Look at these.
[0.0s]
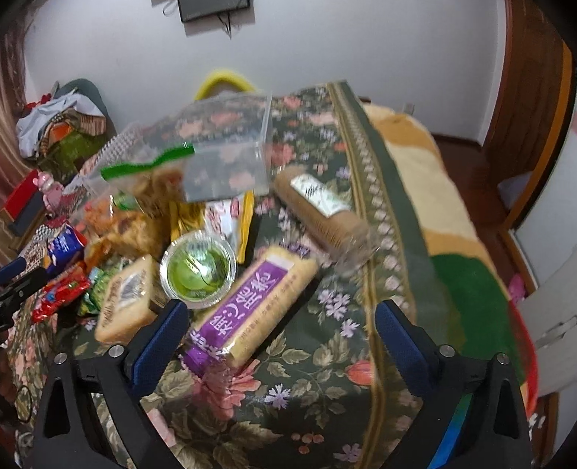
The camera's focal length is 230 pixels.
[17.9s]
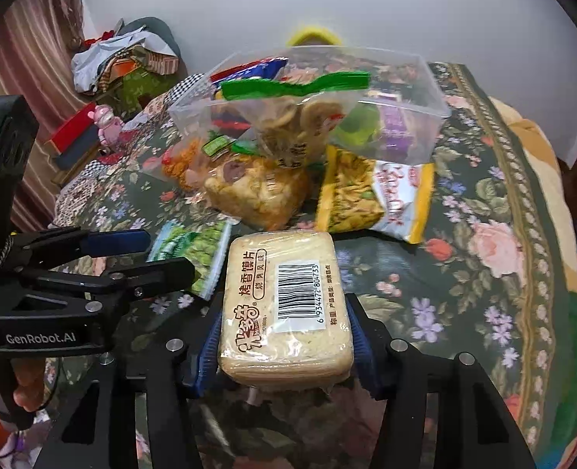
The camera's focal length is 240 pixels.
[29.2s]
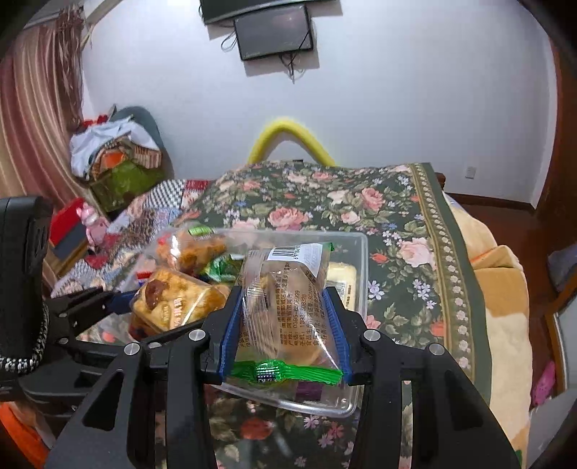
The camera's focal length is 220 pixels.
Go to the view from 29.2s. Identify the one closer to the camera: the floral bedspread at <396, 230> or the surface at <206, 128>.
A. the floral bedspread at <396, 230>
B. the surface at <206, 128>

A

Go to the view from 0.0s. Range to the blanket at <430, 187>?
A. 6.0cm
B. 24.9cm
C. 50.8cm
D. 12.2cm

B

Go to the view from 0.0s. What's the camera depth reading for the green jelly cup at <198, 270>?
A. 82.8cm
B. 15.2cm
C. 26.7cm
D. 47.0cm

B

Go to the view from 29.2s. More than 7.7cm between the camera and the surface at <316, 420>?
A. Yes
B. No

A

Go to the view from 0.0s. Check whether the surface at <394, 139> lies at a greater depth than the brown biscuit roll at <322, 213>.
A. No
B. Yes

B

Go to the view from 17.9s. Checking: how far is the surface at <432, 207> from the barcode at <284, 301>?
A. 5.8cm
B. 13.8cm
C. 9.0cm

B

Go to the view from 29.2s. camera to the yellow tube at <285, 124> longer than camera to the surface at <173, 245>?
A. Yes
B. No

A

